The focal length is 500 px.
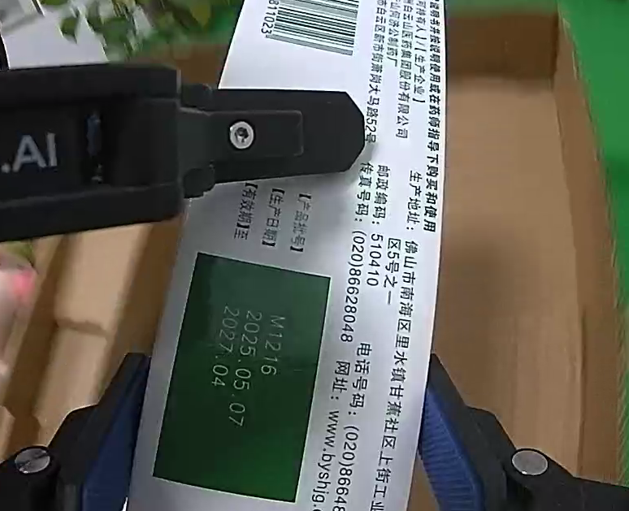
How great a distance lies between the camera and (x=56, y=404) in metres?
0.281

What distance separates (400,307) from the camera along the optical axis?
11.7cm

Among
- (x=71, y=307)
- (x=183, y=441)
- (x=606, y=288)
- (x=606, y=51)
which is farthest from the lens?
(x=606, y=51)

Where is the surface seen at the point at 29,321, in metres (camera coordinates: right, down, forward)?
(-0.184, 0.045, 0.285)

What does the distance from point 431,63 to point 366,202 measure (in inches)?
2.19

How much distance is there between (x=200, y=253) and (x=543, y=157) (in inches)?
9.51

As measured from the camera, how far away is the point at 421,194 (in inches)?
5.04

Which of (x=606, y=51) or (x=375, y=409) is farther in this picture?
(x=606, y=51)

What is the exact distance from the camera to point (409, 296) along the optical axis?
0.119 metres

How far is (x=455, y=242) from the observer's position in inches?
10.63

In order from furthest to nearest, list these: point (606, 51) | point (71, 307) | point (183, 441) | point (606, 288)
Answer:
point (606, 51) > point (71, 307) > point (606, 288) > point (183, 441)

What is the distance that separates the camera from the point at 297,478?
4.04 inches

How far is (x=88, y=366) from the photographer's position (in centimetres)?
28.9

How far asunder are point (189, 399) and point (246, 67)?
0.089 meters

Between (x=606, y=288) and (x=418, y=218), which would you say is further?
(x=606, y=288)

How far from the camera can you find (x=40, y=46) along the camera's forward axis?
131.9 centimetres

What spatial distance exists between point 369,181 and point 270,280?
36mm

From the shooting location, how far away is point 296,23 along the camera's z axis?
0.140 meters

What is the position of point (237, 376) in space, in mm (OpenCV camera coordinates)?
(-17, 27, 107)

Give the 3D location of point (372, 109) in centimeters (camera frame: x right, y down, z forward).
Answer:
(1.6, -4.0, 13.4)

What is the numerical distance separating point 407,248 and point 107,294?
241mm

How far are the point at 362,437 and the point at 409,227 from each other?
5.3cm

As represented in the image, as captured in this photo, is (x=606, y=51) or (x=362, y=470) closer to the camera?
(x=362, y=470)
